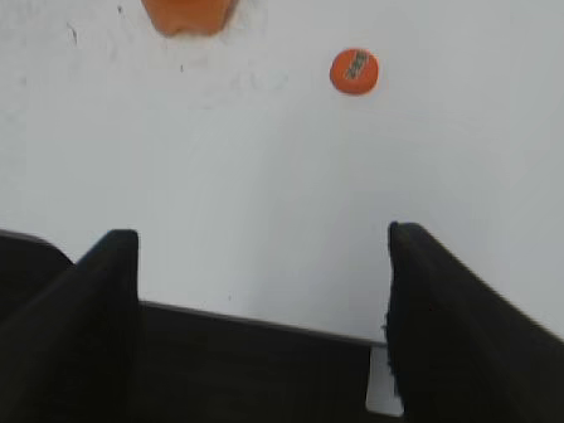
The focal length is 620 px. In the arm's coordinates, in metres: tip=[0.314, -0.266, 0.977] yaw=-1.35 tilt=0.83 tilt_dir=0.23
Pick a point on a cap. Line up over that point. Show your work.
Cap: pixel (353, 71)
Going straight down, the gripper lands at: (264, 358)
Gap right in the picture ≈ 0.054 m
Gap up in the picture ≈ 0.161 m
Picture right, in the arm's axes = (cos(yaw), sin(yaw)) = (cos(-1.35), sin(-1.35)) = (0.219, -0.976)
Picture up, in the arm's axes = (-sin(yaw), cos(yaw)) = (0.976, 0.219)
Move = gap right × picture right + gap up × picture up = 0.054 × (0.219, -0.976) + 0.161 × (0.976, 0.219) = (0.169, -0.017) m
Target = tip + move = (0.314, -0.266) + (0.169, -0.017) = (0.483, -0.283) m
Distance to move = √(0.169² + (-0.017)²) = 0.170 m
Lined up before the move (within 0.02 m)? 0.170 ≥ 0.02, so no
